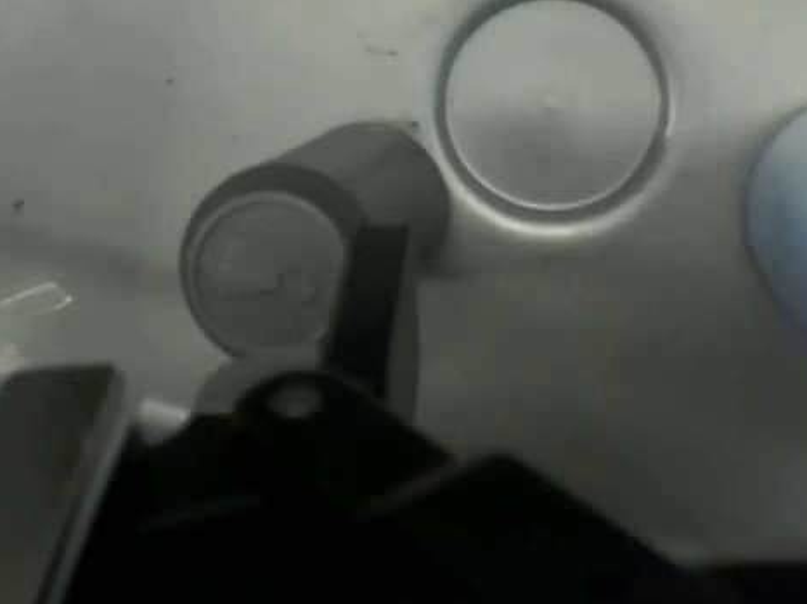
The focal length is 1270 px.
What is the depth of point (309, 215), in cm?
16.5
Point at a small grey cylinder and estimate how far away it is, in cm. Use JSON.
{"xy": [277, 218], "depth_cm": 16.5}
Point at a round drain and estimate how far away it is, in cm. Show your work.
Position in the image: (555, 83)
Endpoints: (439, 106), (667, 106)
Apparent size = 667 - 439 = 228 px
Real size ≈ 4.0 cm
Distance from the camera = focal length * real size / apparent size = 1270 * 4.0 / 228 = 22.3 cm
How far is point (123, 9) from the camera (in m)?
0.221
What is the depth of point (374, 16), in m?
0.220
